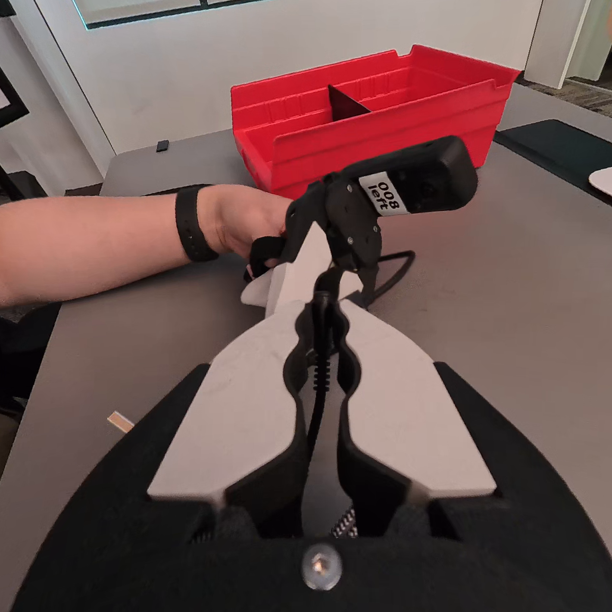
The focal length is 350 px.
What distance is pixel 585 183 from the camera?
391mm

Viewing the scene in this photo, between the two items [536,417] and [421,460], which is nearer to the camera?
[421,460]

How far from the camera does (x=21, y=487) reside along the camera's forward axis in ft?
0.774

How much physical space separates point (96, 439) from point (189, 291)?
15.5 cm

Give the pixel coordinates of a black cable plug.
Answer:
[322,340]

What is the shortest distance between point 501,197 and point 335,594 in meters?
0.446

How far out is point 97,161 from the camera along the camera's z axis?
2.310m

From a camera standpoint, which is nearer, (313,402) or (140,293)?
(313,402)

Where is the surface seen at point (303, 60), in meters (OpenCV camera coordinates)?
(-0.001, -1.722, 2.554)

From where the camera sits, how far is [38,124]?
226.2 cm

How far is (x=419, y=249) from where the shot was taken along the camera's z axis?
1.148 ft

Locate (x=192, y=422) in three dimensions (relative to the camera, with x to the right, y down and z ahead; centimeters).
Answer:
(-2.5, 2.6, 7.8)

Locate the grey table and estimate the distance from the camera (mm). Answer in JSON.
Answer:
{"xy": [540, 358], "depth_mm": 241}

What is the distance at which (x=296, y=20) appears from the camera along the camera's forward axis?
240.9 centimetres

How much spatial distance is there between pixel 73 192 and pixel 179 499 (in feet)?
9.827

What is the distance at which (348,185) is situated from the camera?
0.868ft

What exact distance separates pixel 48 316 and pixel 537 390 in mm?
613

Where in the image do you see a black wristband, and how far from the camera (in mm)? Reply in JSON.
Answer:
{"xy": [193, 224], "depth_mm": 325}

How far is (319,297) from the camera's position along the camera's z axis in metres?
0.136
